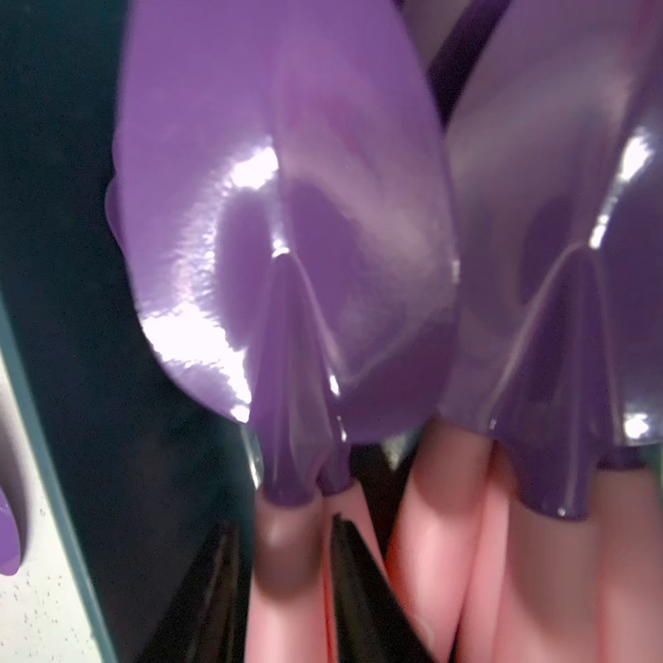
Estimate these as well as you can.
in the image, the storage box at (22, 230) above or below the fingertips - above
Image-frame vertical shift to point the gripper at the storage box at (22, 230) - up
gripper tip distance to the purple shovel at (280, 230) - 7.2 centimetres
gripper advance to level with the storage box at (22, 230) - 1.8 centimetres
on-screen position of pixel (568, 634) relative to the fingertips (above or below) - below
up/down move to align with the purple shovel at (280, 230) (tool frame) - up: 7.1 centimetres
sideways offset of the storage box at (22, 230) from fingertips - left: 5.7 centimetres
